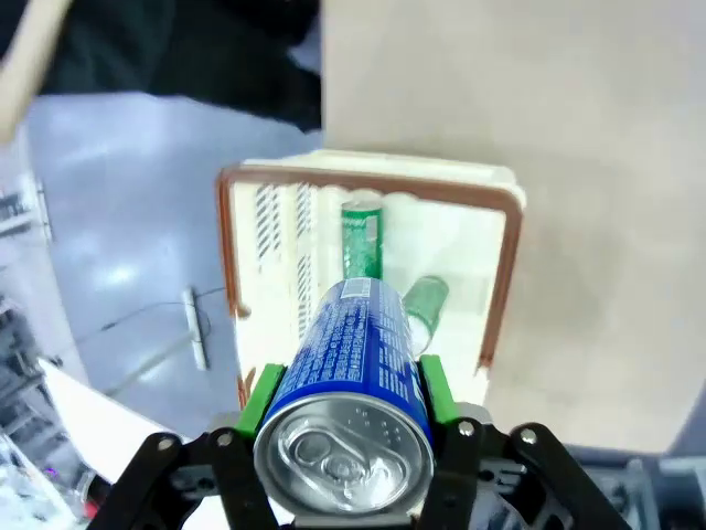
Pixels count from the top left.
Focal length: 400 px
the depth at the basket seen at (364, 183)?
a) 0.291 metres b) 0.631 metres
a) 0.291 metres
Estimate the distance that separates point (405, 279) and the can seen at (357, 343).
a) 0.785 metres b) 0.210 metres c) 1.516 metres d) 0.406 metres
d) 0.406 metres
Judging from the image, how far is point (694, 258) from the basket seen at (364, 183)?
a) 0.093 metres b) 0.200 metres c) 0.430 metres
c) 0.430 metres
